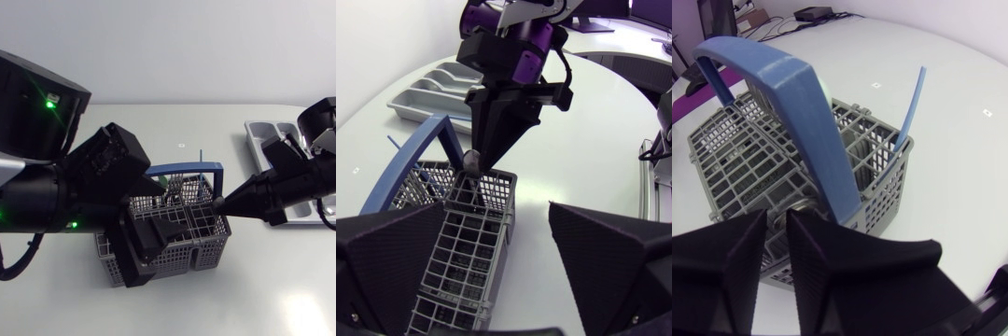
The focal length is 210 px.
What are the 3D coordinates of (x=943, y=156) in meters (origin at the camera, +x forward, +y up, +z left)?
(0.281, 0.014, -0.151)

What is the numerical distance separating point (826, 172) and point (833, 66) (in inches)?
19.14

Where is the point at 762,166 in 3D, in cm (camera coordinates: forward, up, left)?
(16.1, 0.1, 6.1)

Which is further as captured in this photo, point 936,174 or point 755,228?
point 936,174

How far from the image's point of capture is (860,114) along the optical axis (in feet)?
0.574

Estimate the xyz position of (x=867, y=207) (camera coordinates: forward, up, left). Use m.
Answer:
(0.141, -0.026, -0.019)

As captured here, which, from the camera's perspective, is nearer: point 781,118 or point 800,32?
point 781,118

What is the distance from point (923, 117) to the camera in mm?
334

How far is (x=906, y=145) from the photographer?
6.03 inches

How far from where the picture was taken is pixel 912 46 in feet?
1.650

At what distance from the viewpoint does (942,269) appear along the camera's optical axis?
19.4cm

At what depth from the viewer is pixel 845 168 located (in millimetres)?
94

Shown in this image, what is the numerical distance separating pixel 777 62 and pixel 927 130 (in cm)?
30.0

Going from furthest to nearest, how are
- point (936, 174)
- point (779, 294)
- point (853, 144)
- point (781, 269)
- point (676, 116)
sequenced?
point (676, 116) > point (936, 174) > point (779, 294) > point (853, 144) > point (781, 269)

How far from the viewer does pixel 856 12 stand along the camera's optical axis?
0.791 metres

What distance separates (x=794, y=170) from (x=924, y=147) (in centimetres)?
21.8

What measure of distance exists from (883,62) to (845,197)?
47.0 cm

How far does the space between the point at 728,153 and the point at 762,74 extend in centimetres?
14.2

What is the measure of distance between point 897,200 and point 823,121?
14.7 centimetres

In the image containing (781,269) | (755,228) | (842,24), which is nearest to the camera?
(755,228)

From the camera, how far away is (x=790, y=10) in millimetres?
1282

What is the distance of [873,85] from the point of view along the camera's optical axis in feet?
1.361
